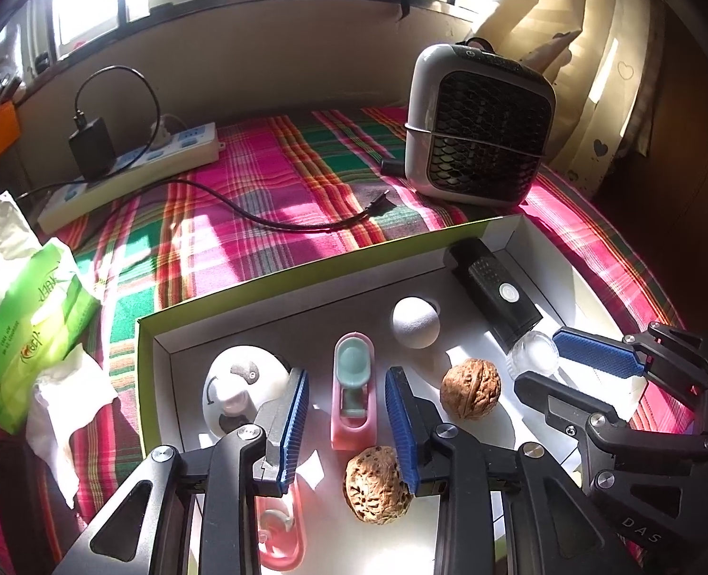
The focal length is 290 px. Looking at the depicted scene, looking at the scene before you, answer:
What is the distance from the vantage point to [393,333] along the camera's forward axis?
5.98 inches

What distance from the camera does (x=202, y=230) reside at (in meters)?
0.197

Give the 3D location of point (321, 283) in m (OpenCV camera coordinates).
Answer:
(-0.016, -0.002, 0.145)

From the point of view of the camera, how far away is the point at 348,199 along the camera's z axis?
0.227 metres

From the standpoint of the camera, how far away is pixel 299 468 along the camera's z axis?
0.351ft

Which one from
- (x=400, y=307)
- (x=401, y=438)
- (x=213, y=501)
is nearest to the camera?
(x=213, y=501)

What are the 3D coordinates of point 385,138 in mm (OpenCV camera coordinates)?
(40, -183, 323)

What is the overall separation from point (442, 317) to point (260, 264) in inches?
4.49

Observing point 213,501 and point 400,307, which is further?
point 400,307

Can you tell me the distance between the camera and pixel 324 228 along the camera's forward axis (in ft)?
0.661

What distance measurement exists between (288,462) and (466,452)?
51 mm

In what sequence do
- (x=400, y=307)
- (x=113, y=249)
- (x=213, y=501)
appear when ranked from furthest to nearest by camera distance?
(x=113, y=249) > (x=400, y=307) > (x=213, y=501)

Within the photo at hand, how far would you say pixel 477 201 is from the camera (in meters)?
0.223

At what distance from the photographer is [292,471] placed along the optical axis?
74 mm

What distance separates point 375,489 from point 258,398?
0.187ft

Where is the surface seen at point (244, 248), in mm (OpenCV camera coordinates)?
(-72, -26, 183)

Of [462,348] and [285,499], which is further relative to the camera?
[462,348]

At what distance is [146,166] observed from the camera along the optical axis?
0.761ft

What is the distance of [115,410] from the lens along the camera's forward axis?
0.361ft

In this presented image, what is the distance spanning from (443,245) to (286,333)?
0.102 meters

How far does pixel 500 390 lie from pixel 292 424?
9.0 centimetres

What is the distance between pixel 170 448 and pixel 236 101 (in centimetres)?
47.2

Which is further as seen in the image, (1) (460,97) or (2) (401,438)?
(1) (460,97)
